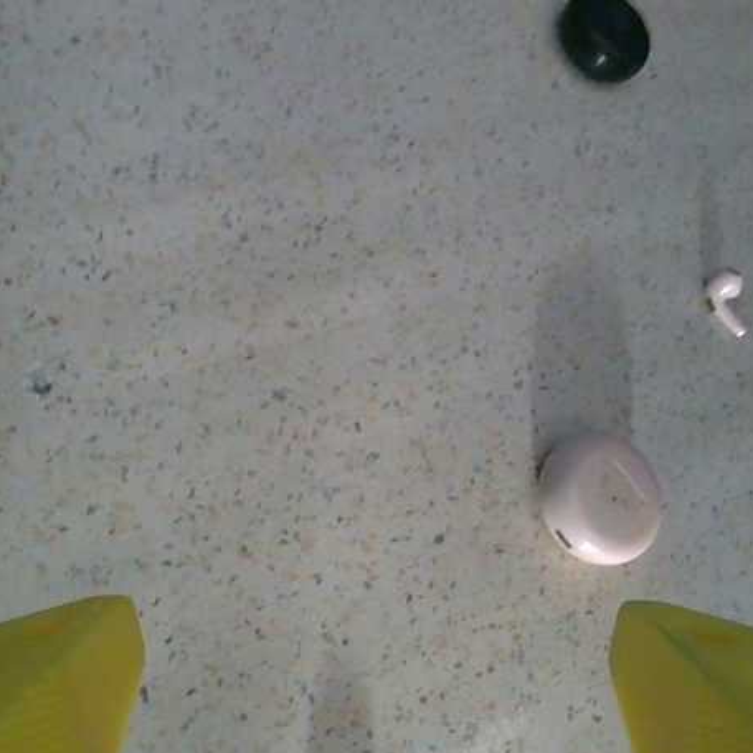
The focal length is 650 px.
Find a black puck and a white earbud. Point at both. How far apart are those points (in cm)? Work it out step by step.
Black puck: at (603, 33), depth ≈ 30.7 cm
White earbud: at (724, 288), depth ≈ 30.2 cm
Gap across the image ≈ 13.5 cm
Depth gap = 30.7 - 30.2 = 0.5 cm
Distance = sqrt(gap across the image^2 + depth gap^2) = sqrt(13.5^2 + 0.5^2) = 13.5 cm
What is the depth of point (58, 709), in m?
0.073
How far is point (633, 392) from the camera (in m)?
0.277
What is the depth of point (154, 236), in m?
0.214
